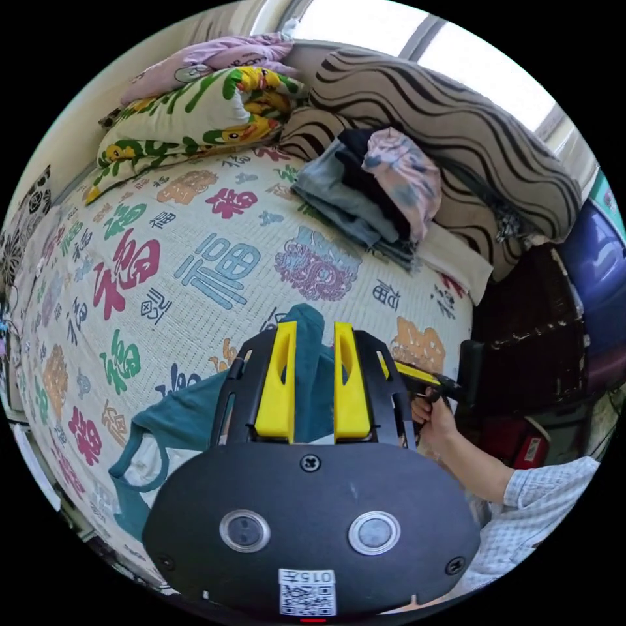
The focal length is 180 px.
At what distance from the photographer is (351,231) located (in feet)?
1.475

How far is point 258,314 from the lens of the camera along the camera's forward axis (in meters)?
0.360

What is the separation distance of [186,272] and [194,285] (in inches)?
1.72

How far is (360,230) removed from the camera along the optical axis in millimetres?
452

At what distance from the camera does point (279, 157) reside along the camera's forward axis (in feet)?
1.958

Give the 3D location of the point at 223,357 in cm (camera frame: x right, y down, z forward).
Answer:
(-17.8, 7.3, 31.6)

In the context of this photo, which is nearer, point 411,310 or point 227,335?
point 227,335

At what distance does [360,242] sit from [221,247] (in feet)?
1.235

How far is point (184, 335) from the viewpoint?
307 millimetres

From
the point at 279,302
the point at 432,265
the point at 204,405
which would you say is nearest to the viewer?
the point at 204,405

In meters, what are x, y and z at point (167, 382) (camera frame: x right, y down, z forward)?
(-0.287, 0.122, 0.269)

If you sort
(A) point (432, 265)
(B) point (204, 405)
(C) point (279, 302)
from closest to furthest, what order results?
(B) point (204, 405) < (C) point (279, 302) < (A) point (432, 265)

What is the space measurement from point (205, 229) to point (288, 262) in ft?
0.812

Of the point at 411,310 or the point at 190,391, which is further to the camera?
the point at 411,310

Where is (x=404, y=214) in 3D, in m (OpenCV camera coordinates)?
(0.238, -0.285, 0.419)

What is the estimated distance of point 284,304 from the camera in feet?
1.251

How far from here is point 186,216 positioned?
0.392 m

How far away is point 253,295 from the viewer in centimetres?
36.9

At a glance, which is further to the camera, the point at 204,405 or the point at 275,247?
the point at 275,247

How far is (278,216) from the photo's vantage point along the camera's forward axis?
0.464m

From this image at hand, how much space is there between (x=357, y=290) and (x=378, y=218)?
0.228 meters

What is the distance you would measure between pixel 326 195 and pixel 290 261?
0.228 metres

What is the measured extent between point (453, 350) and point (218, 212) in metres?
0.811
